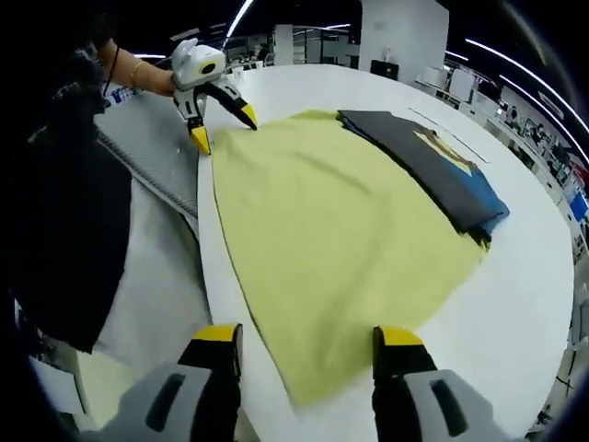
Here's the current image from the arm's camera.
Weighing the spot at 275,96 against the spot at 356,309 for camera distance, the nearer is the spot at 356,309.
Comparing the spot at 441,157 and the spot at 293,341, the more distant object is the spot at 441,157.
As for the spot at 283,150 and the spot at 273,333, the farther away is the spot at 283,150.
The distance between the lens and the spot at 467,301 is 12.1 cm.
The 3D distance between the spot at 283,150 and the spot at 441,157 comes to 25.9 cm.
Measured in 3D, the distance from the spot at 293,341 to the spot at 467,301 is 15.3 cm.
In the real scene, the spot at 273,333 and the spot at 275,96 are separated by 55.7 cm, point to point.
